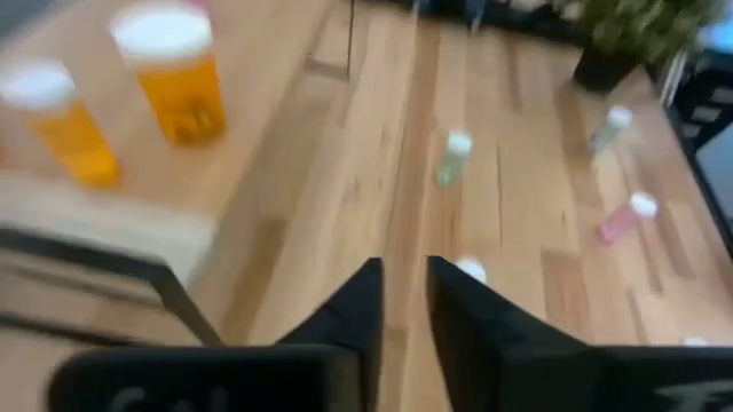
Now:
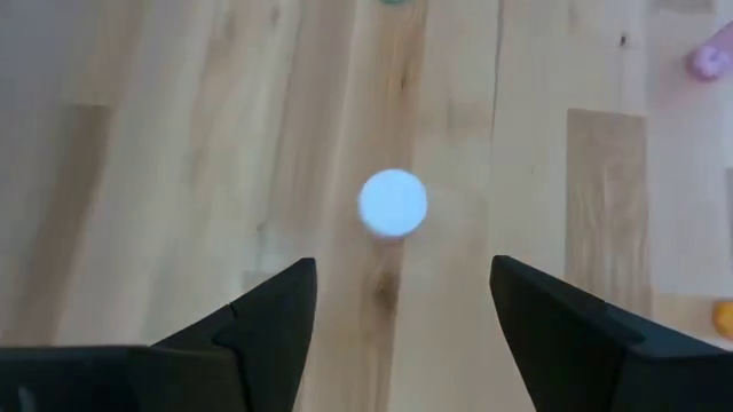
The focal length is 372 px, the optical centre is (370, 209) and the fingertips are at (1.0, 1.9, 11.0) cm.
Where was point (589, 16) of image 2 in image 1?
[544, 203]
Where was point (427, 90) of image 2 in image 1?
[465, 229]
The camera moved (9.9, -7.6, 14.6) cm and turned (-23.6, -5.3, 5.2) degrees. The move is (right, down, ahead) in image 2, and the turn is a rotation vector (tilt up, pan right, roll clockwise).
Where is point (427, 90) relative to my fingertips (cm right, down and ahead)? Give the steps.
Match in image 1: (465, 229)
Lens distortion: small
Without the rotation = (465, 229) rotated by (23.6, 5.3, -5.2) degrees = (506, 56)
Parallax in x = 506 - 427 = 79 px
Pixels from centre = 506 - 370 = 136 px
Depth = (focal length × move right - pixels from centre × move ahead) / parallax = (372 × 9.9 - 136 × 14.6) / 79 = (3682.8 - 1985.6) / 79 = 1697.2 / 79 = 21.5 cm
Right of the camera = (x - centre x) × depth / focal length = (427 - 370) × 21.5 / 372 = 3.3 cm
Down from the camera = (y - centre y) × depth / focal length = (90 - 209) × 21.5 / 372 = -6.9 cm
Offset = (right, down, depth) - fingertips = (3.3, -6.9, 21.5) - (1.0, 1.9, 11.0) = (2.3, -8.8, 10.5) cm
Between the fingers? no
